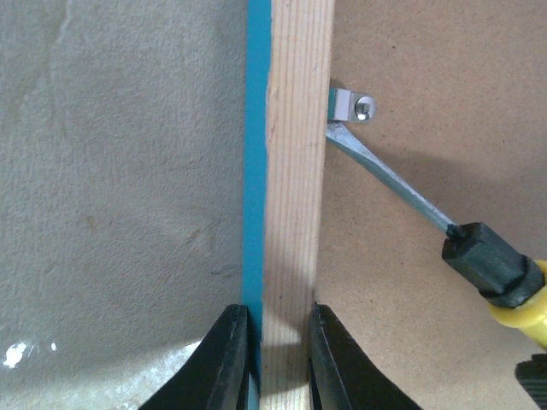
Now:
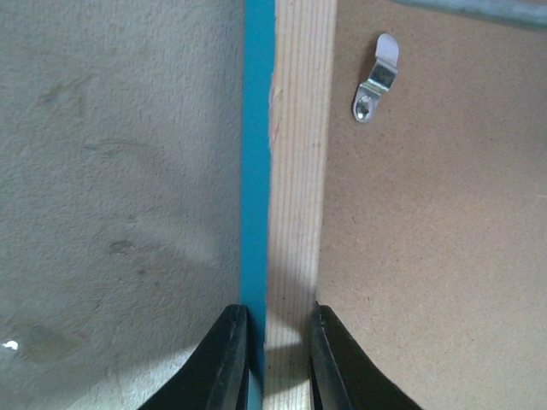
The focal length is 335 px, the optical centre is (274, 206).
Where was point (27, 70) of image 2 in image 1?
[178, 221]
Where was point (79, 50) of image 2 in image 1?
[215, 203]
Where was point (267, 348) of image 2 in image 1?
moved
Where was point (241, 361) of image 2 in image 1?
on the gripper
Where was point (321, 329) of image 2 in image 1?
on the gripper
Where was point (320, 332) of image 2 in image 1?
on the gripper
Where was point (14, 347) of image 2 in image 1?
out of view
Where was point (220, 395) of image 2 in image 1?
on the gripper
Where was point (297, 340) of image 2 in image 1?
moved
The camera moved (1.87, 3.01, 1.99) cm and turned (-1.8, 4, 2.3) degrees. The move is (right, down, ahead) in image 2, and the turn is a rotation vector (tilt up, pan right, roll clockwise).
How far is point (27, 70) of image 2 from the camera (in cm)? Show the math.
Match in image 1: (178, 221)
Lens distortion: small
With the camera's turn undone = (178, 221) rotated by (1.8, -4, -2.3) degrees = (153, 215)
Shift in y = 215 − 70 = 145 px
Pixels from centre = 215 − 206 = 9 px
Depth = (focal length × move down − pixels from centre × move ahead) / shift = (335 × 3.01 − 9 × 1.99) / 145 = (1008.35 − 17.91) / 145 = 990.44 / 145 = 6.8 cm
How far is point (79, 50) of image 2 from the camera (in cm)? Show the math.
Match in image 1: (215, 203)
Lens distortion: small
With the camera's turn undone = (215, 203) rotated by (1.8, -4, -2.3) degrees = (190, 195)
Shift in y = 195 − 50 = 145 px
Pixels from centre = 195 − 206 = -11 px
Depth = (focal length × move down − pixels from centre × move ahead) / shift = (335 × 3.01 − (-11) × 1.99) / 145 = (1008.35 − (-21.89)) / 145 = 1030.24 / 145 = 7.1 cm
